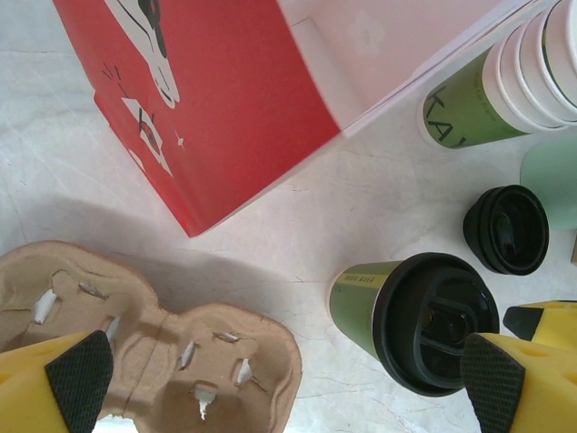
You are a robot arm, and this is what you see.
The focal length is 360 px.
Say how far the takeout coffee at pixel <412, 321> is from the cup carrier at pixel <153, 344>. Give it in cm.
16.1
Given 60 cm, is the loose lid at pixel <507, 230> nearer the camera than that? Return a boolean.
True
Which sits further from the lens, the takeout coffee at pixel <412, 321> or the surface at <85, 201>?
surface at <85, 201>
